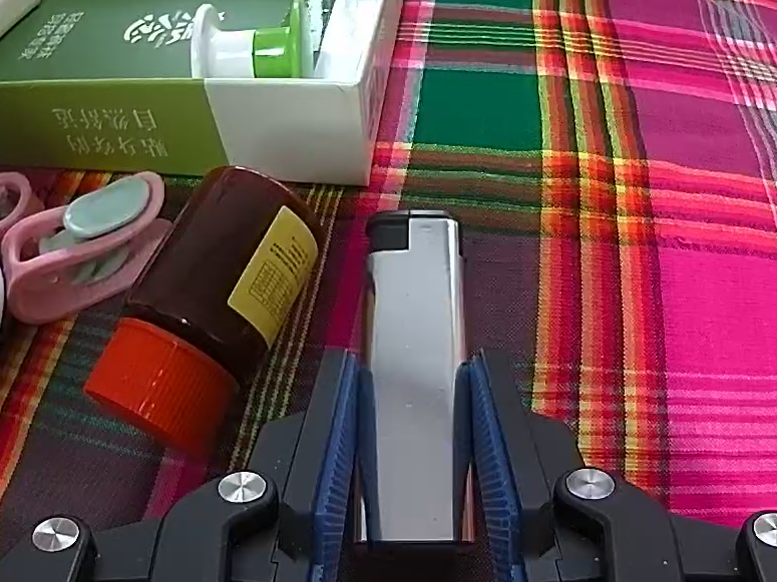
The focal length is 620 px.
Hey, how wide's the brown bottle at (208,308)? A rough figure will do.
3 centimetres
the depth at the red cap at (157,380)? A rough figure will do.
10 centimetres
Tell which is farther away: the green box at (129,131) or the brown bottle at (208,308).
the green box
